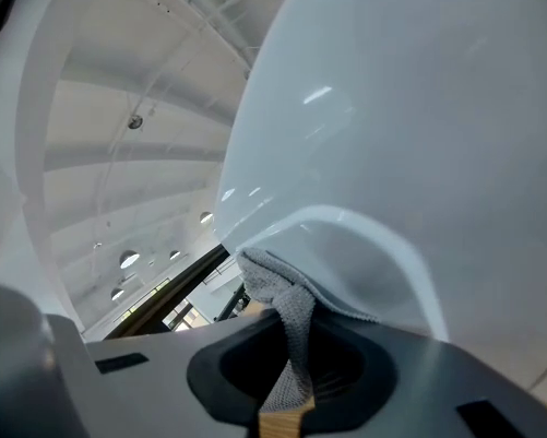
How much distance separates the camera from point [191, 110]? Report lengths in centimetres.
I'd say 291.5 centimetres.
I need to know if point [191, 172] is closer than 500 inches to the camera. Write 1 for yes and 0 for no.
1
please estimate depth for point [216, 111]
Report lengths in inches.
About 142.0 inches from the camera.
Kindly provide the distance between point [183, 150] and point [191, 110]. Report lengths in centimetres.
My estimate is 147.0 centimetres.
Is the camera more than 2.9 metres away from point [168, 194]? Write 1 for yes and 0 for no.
1
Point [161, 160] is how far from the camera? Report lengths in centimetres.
Point [161, 160] sits about 373.8 centimetres away.
